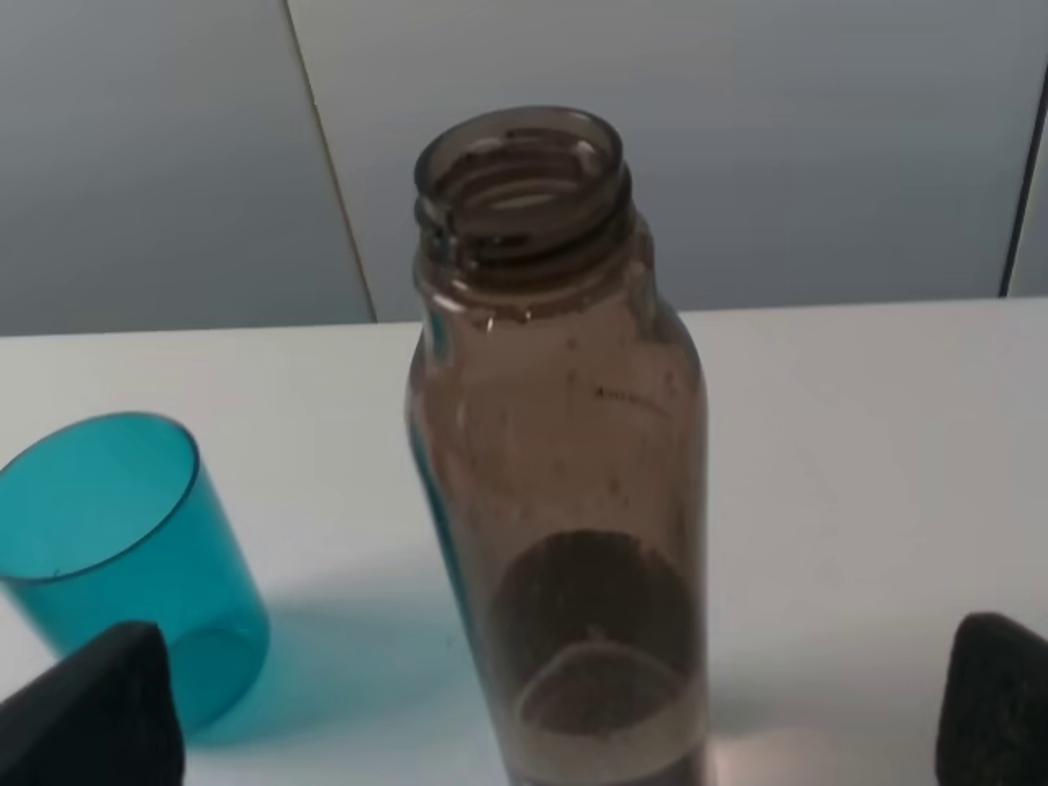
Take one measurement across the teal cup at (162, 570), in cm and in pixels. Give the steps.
True span: about 6.2 cm
Edges: (34, 625), (235, 539)
Span in the image = sqrt((235 - 34)^2 + (625 - 539)^2) = 219 px
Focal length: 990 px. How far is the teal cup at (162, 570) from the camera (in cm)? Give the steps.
Distance from the camera = focal length * true span / span in the image = 990 * 6.2 / 219 = 28.0 cm
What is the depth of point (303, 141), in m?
0.584
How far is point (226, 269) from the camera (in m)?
0.656
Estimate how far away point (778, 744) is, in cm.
31.1
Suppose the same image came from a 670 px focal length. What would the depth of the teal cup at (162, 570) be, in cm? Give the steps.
Distance from the camera = focal length * true span / span in the image = 670 * 6.2 / 219 = 19.0 cm
